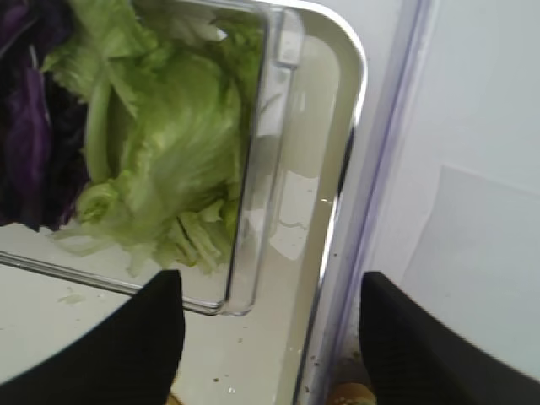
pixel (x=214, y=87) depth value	152 mm
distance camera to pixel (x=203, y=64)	145 mm
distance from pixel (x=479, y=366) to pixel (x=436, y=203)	151 mm
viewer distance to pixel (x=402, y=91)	200 mm
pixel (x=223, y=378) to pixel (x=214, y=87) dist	191 mm
